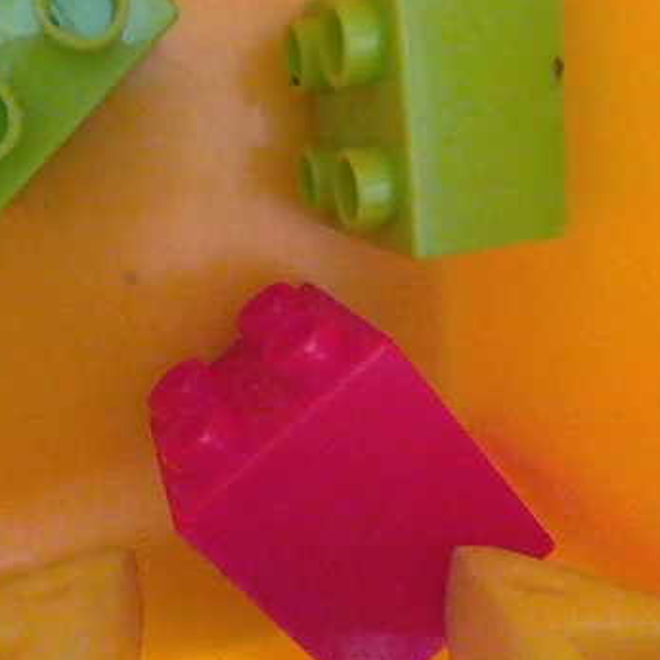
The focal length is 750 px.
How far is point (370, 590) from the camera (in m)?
0.09
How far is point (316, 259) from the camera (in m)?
0.11
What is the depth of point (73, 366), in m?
0.11
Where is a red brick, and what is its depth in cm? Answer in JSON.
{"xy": [330, 483], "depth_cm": 8.2}
